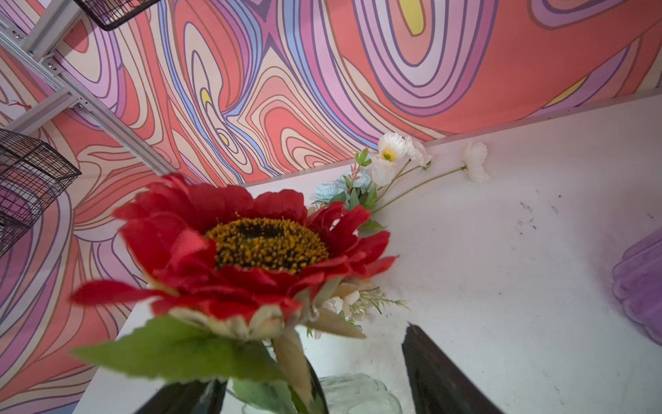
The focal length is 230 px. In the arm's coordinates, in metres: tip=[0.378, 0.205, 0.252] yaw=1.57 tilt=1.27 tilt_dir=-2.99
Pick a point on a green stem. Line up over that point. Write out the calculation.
Green stem: at (463, 167)
Where the gripper would land: (315, 338)
Error right in the picture ~ 0.158 m
Error up in the picture ~ 0.266 m
Picture right, in the arm's axes = (cos(yaw), sin(yaw)) = (cos(1.57), sin(1.57)) = (0.001, 1.000)
Picture up, in the arm's axes = (-sin(yaw), cos(yaw)) = (-1.000, 0.001)
Move = error right * picture right + error up * picture up = 0.158 * (0.001, 1.000) + 0.266 * (-1.000, 0.001) = (-0.266, 0.158) m
Target = tip + move = (0.378, 0.205) + (-0.266, 0.158) = (0.112, 0.363) m
Distance to move = sqrt((-0.266)**2 + 0.158**2) = 0.309 m
Lined up to begin with (within 0.02 m)? 0.309 >= 0.02, so no
